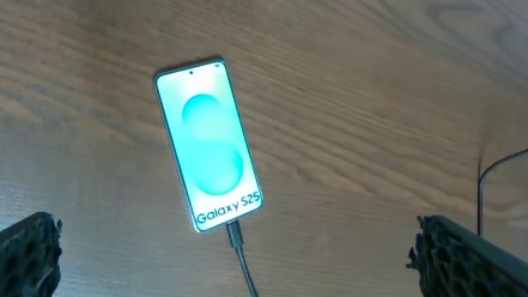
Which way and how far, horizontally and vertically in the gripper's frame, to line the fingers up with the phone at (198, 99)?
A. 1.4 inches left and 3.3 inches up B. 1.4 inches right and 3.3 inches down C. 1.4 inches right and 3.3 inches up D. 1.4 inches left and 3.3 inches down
D.
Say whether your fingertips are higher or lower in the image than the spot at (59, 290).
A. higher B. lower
A.
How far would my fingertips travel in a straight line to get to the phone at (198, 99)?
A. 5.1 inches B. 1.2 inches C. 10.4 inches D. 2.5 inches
C.
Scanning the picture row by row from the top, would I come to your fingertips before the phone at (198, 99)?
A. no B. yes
A.
